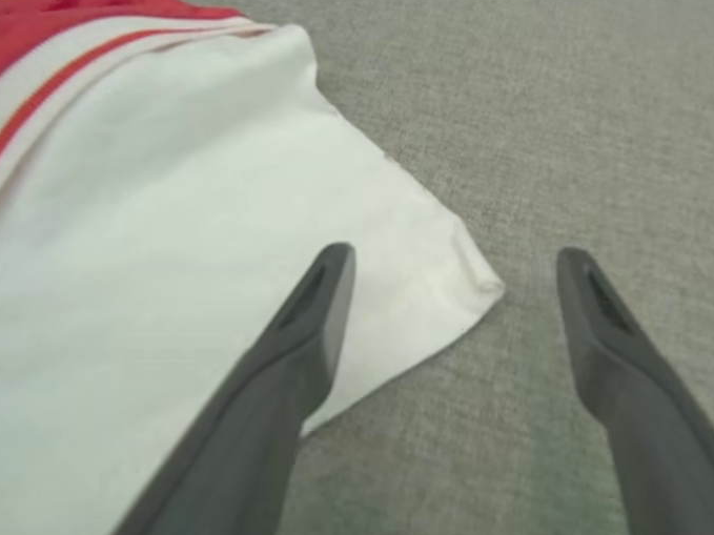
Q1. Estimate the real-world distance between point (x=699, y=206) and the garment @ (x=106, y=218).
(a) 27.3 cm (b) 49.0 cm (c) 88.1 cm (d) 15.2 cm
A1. (d) 15.2 cm

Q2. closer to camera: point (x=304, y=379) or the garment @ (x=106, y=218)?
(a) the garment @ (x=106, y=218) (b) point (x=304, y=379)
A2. (b) point (x=304, y=379)

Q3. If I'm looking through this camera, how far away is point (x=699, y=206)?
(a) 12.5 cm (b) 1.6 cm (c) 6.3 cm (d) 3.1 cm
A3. (a) 12.5 cm

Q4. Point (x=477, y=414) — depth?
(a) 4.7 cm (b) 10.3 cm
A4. (b) 10.3 cm

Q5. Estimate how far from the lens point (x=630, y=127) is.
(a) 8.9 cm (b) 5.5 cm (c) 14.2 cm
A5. (c) 14.2 cm

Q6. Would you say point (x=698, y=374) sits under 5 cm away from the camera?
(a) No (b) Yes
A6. (a) No

